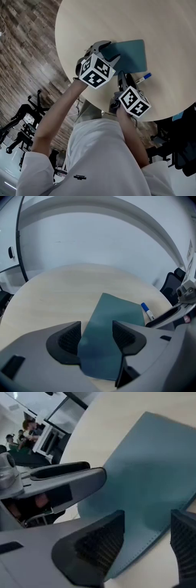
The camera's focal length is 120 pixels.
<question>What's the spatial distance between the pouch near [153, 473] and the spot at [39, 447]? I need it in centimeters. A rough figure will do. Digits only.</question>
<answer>252</answer>
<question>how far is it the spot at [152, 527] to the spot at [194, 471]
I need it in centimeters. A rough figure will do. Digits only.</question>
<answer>8</answer>
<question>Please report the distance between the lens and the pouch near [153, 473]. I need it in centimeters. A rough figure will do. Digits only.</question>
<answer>14</answer>
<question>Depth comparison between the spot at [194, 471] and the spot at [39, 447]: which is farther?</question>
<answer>spot at [39, 447]</answer>
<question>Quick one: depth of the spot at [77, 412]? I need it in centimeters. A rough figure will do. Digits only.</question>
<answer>178</answer>
